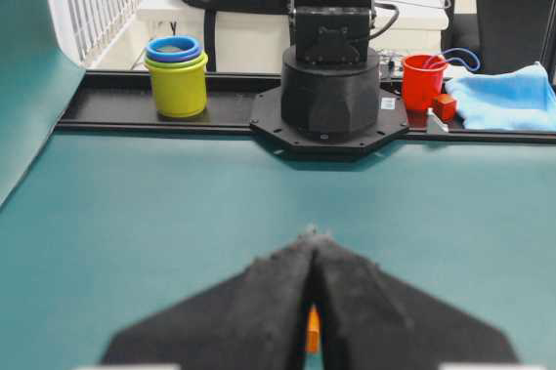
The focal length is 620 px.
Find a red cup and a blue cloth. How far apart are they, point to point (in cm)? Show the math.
Red cup: at (422, 80), depth ~ 87.4 cm
Blue cloth: at (513, 98), depth ~ 91.1 cm
Gap in the image plane ~ 14.2 cm
Depth gap = 91.1 - 87.4 = 3.7 cm
Straight-line distance = sqrt(gap in the image plane**2 + depth gap**2) = sqrt(14.2**2 + 3.7**2) = 14.7 cm
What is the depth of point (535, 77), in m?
0.895
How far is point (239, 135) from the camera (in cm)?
83.0
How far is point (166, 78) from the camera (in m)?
0.847
